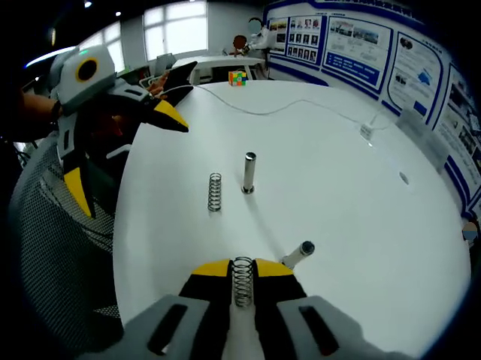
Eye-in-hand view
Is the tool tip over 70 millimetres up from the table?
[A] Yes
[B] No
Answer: B
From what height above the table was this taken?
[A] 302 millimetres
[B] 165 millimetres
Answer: B
